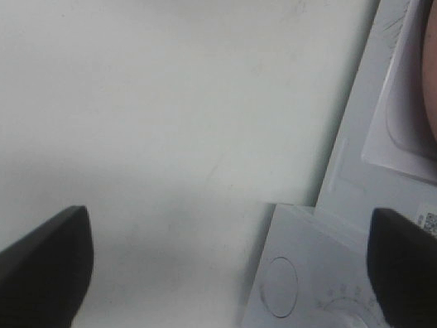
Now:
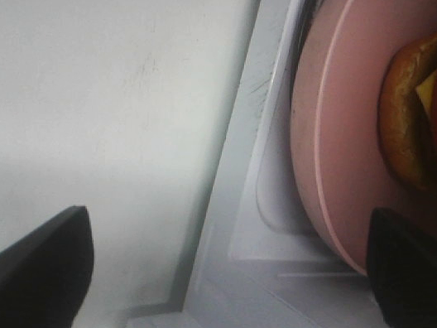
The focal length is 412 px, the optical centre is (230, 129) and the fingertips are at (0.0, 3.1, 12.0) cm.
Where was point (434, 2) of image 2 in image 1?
out of view
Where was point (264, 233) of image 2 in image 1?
[391, 148]
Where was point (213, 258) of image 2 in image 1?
[346, 163]
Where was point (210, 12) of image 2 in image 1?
out of view
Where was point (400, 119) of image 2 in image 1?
out of view
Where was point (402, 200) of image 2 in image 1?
out of view
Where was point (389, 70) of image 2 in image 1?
out of view
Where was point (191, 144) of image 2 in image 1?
[327, 77]
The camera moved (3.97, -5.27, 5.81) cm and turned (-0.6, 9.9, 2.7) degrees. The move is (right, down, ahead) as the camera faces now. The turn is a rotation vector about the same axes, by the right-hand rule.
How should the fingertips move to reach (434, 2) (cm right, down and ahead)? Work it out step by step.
In image 1: out of view, so can't triangulate
Depth ≈ 27.3 cm
Right of the camera ≈ 13.3 cm
Down from the camera ≈ -8.3 cm
From the fingertips = (right, down, depth) - fingertips = (13.3, -8.3, 27.3) - (0.0, 3.1, 12.0) = (13.3, -11.4, 15.3) cm
Between the fingers? no
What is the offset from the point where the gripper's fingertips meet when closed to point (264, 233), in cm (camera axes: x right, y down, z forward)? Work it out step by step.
In image 1: (391, 148)
Lens distortion: small
With the camera's turn undone = (391, 148) rotated by (0.6, -9.9, -2.7) degrees = (314, 137)
Disparity in y = 137 - 233 = -96 px
Pixels from centre = 137 - 129 = 8 px
Depth = (focal length · move down - pixels from centre · move ahead) / disparity = (412 · (-5.27) - 8 · 5.81) / (-96) = (-2171.24 - 46.48) / (-96) = -2217.72 / (-96) = 23.1 cm
Right of the camera = (x - centre x) · depth / focal length = (264 - 230) · 23.1 / 412 = 1.9 cm
Down from the camera = (y - centre y) · depth / focal length = (233 - 129) · 23.1 / 412 = 5.8 cm
From the fingertips = (right, down, depth) - fingertips = (1.9, 5.8, 23.1) - (0.0, 3.1, 12.0) = (1.9, 2.7, 11.1) cm
Between the fingers? no
